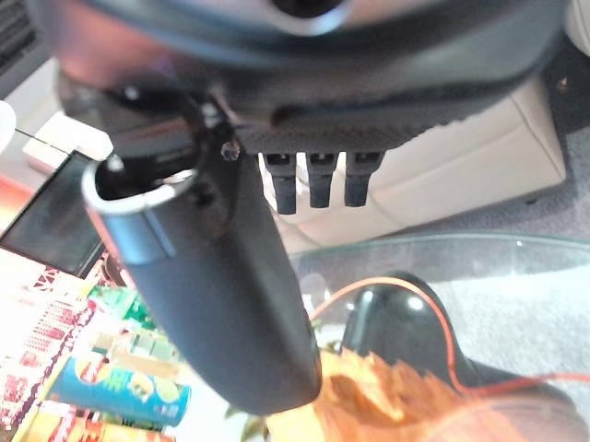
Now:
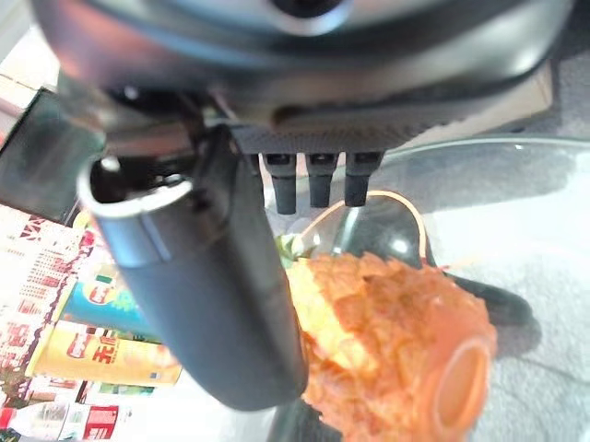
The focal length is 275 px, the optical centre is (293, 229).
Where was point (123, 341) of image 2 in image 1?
[111, 426]
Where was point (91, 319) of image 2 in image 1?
[79, 400]
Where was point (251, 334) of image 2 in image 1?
on the gripper
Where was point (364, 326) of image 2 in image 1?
out of view
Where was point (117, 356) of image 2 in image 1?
out of view
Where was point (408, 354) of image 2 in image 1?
out of view
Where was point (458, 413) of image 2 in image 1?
out of view
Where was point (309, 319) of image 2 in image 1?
out of view
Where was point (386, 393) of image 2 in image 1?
out of view
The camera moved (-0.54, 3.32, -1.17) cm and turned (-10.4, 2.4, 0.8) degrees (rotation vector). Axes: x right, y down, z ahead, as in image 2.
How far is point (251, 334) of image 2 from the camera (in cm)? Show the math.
In image 1: it moves with the camera, so can't triangulate
Depth by eye ≈ 6.7 cm
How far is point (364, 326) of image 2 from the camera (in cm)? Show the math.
In image 1: out of view, so can't triangulate
Depth by eye ≈ 12.6 cm
